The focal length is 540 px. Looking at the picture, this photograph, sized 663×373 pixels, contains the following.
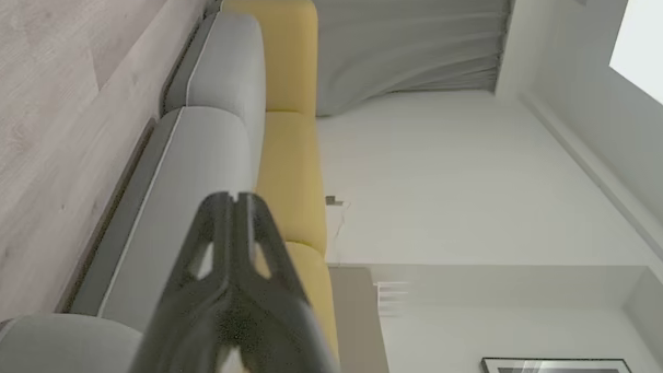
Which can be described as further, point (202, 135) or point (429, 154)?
point (429, 154)

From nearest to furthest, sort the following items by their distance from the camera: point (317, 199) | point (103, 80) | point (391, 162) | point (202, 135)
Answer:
1. point (103, 80)
2. point (202, 135)
3. point (317, 199)
4. point (391, 162)

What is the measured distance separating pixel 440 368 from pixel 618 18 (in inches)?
98.95

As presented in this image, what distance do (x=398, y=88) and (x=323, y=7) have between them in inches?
35.45

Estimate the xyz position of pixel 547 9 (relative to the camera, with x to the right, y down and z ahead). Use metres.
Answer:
(1.566, -1.307, 4.086)

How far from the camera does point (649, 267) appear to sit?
2934 mm

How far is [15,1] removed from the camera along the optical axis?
0.893 m

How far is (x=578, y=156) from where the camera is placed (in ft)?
12.243

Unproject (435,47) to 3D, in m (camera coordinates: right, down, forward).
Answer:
(0.758, -1.034, 4.043)

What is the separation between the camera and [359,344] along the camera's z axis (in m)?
2.311

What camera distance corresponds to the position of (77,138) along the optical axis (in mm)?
1193

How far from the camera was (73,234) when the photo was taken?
1184mm

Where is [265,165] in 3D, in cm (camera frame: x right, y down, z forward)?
(-33.4, -10.7, 267.0)

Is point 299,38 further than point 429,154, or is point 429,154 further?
point 429,154

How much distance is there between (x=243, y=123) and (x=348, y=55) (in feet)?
6.900

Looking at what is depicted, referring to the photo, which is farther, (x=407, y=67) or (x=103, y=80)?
(x=407, y=67)

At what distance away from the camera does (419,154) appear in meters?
3.598

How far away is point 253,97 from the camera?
7.271ft

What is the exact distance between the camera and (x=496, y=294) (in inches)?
114.93

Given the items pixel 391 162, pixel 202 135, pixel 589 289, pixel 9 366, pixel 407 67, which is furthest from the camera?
pixel 407 67

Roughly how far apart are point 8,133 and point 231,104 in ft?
3.699

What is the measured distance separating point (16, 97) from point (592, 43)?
3.834m

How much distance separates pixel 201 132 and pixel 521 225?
2.033 metres
